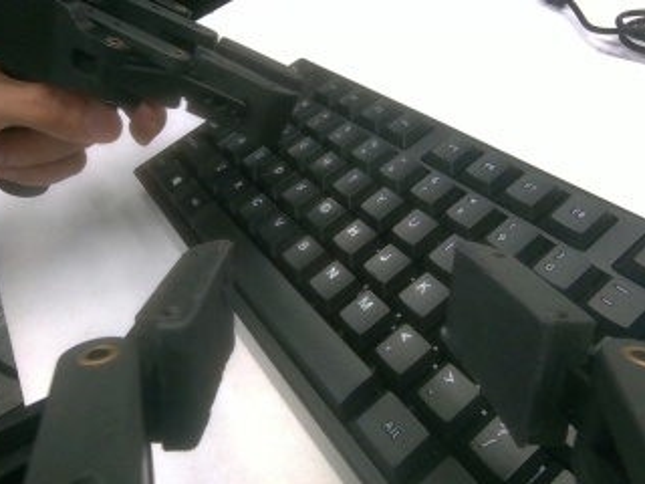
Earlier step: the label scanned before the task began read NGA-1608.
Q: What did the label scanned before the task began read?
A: NGA-1608
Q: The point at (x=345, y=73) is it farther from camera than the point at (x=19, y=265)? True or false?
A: True
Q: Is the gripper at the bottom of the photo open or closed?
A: The gripper is open, with a wide gap between its two jaws.
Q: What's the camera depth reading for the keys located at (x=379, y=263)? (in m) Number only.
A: 0.162
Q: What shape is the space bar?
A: A long, narrow rectangle
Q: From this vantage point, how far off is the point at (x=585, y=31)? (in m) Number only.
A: 0.260
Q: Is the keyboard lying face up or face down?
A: Face up
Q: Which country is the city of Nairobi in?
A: Kenya
